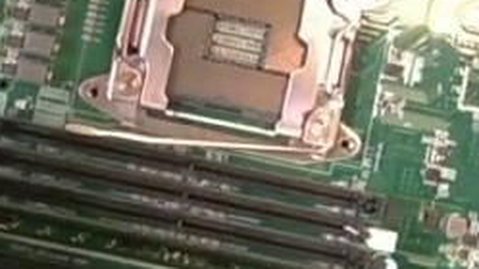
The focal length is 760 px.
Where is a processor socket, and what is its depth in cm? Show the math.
Location: (239, 25)
Edge pixels: (121, 21), (349, 65)
Span in pixels = √((349 − 121)² + (65 − 21)²) = 232 px
Physical span ≈ 8.3 cm
Depth = focal length × physical span ÷ span in pixels = 760 × 8.3 ÷ 232 = 27.2 cm
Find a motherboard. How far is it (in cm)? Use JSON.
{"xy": [193, 72], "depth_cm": 27.2}
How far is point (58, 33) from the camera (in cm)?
27.4
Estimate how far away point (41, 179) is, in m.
0.270
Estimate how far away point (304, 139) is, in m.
0.268
